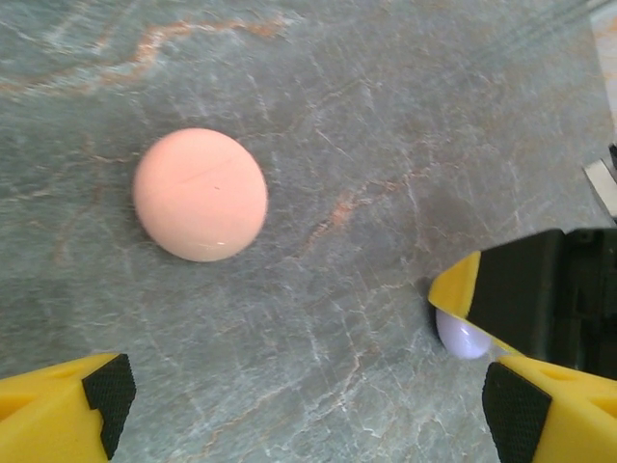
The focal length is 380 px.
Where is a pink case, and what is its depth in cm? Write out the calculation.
Location: (200, 195)
Opposite edges: (166, 136), (234, 254)
Size in the image = √((234 - 166)² + (254 - 136)²) = 136 px
True size ≈ 4.8 cm
Depth = focal length · true size / size in the image = 380 · 4.8 / 136 = 13.4 cm
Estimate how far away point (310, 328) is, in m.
0.174
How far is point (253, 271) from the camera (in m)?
0.162
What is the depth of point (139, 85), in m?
0.146
